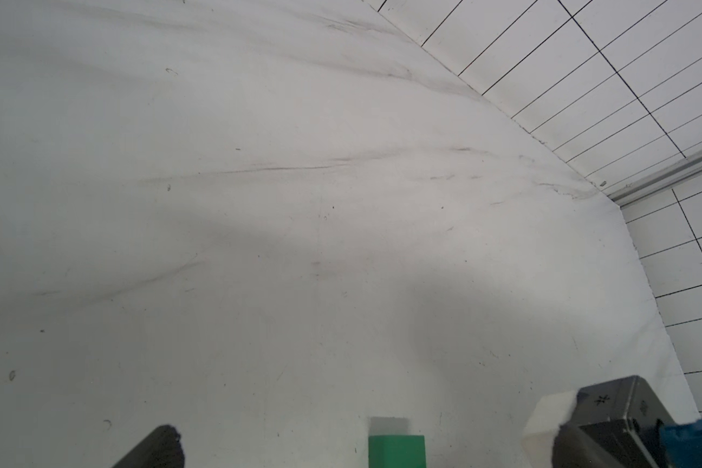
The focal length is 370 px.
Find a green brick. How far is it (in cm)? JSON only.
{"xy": [394, 453], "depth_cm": 20.5}
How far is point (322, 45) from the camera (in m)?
0.337
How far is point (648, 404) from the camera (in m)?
0.162
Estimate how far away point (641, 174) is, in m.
0.741
